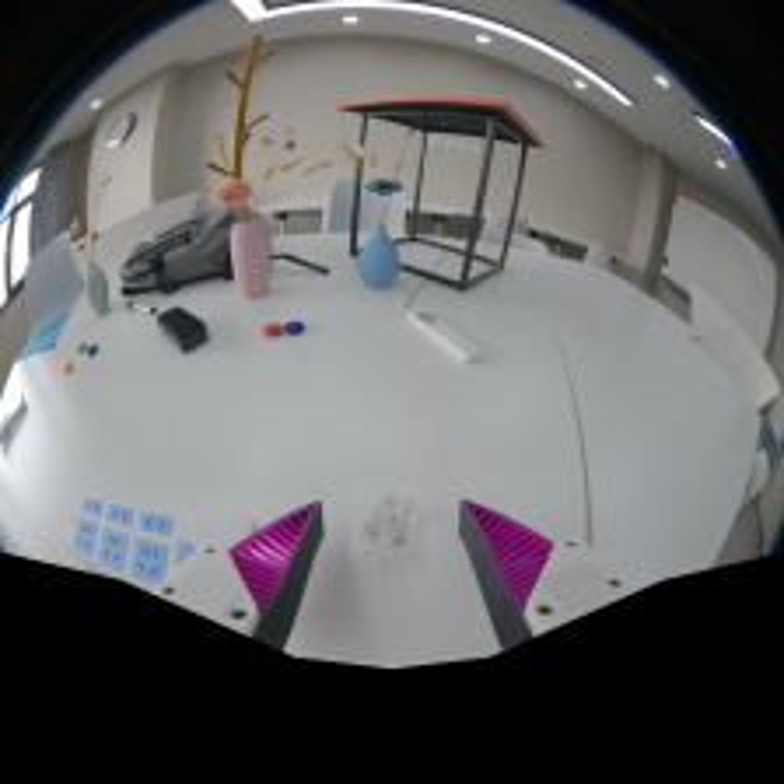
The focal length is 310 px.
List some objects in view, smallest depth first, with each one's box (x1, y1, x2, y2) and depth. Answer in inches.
- black power adapter: [158, 308, 206, 354]; 15.3 in
- pink vase: [231, 220, 270, 298]; 18.7 in
- white power strip: [410, 312, 483, 364]; 18.8 in
- gray backpack: [119, 206, 238, 294]; 22.0 in
- blue vase: [357, 224, 399, 287]; 22.4 in

